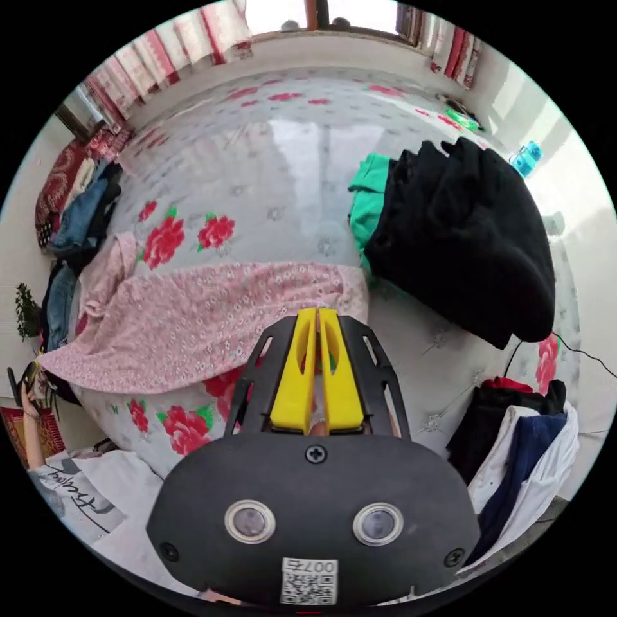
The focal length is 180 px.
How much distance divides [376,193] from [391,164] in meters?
0.077

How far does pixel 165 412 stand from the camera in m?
0.249

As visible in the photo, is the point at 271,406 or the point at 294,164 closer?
the point at 271,406

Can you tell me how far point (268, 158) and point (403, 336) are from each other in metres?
0.467

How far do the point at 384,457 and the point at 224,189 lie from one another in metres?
0.467

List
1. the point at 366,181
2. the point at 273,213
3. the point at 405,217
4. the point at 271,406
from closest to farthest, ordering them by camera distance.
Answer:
the point at 271,406 → the point at 405,217 → the point at 366,181 → the point at 273,213

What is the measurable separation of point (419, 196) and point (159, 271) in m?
0.452

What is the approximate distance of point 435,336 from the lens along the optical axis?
0.243 m

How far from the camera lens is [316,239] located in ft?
0.920

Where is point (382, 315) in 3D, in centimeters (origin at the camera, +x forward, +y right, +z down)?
(25.4, 10.5, 0.0)

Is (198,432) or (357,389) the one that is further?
(198,432)

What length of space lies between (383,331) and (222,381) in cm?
25.7

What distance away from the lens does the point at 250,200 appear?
0.992 ft

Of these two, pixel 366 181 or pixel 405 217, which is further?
pixel 366 181

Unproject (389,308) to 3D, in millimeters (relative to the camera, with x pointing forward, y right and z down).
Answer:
(254, 118, -10)

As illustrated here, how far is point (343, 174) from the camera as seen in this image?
0.981ft

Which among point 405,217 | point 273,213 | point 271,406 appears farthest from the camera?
point 273,213

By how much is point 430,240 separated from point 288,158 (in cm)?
37.7

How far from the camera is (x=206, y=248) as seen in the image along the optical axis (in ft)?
0.958

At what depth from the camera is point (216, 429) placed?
24.0 cm

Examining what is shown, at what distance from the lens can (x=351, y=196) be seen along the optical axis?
0.288 metres

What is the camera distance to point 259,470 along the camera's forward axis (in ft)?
0.129

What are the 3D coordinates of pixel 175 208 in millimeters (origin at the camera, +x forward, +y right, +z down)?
(318, -324, -256)
